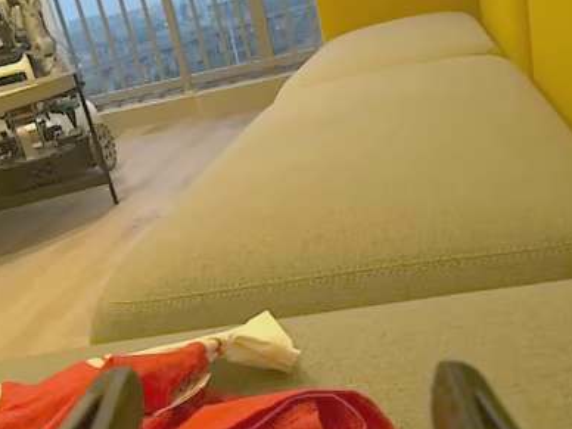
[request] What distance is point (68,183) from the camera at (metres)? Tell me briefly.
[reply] Point (68,183) is at a depth of 2.513 metres.
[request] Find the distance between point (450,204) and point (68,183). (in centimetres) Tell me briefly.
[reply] As the crow flies, point (450,204) to point (68,183) is 200.2 centimetres.
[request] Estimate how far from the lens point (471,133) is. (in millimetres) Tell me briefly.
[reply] From the viewpoint of this photo, point (471,133) is 940 millimetres away.
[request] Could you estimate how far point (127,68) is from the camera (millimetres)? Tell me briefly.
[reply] Looking through the camera, point (127,68) is about 3789 millimetres away.
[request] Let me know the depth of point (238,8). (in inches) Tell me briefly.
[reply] The range from the camera to point (238,8) is 140.3 inches.
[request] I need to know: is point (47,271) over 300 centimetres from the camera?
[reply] no
